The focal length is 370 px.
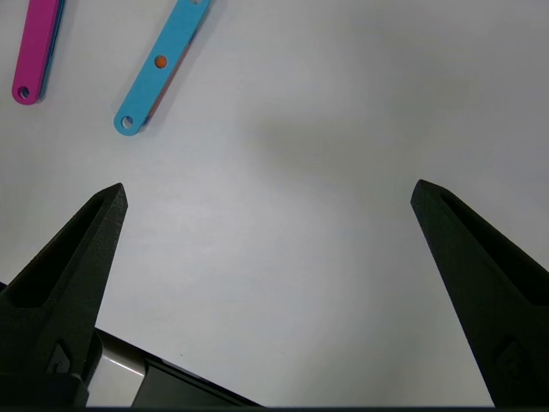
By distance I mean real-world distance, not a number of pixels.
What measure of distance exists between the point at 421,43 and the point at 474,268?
0.750 ft

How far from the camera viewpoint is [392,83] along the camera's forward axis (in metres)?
0.280

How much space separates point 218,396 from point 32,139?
30.8cm

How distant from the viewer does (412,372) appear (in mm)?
314

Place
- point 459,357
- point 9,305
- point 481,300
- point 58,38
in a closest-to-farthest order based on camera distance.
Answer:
point 9,305, point 481,300, point 58,38, point 459,357

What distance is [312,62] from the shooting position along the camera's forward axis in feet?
0.907

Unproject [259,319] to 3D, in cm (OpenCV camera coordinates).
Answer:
(-1.3, 9.4, 30.7)

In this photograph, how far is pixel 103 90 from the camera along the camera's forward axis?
27.8 centimetres

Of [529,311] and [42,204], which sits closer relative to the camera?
[529,311]

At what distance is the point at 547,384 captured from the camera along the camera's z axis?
0.075 meters

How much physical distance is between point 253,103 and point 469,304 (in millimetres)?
218

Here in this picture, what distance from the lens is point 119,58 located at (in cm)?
27.4

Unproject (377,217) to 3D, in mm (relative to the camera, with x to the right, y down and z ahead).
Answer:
(78, 9, 294)

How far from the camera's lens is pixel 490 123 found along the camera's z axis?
0.286m

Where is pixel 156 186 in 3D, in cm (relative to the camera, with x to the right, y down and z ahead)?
(-9.4, -1.6, 28.9)

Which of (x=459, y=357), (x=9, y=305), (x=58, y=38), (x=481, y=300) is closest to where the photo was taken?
(x=9, y=305)

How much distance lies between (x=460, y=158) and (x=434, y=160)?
0.061ft

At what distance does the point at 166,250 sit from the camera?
29.7 cm

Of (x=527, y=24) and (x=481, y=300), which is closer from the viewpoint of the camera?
(x=481, y=300)

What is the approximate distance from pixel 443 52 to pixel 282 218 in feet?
0.544

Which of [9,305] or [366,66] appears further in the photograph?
[366,66]

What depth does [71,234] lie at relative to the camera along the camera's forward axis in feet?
0.310

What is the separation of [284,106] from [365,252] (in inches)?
5.04
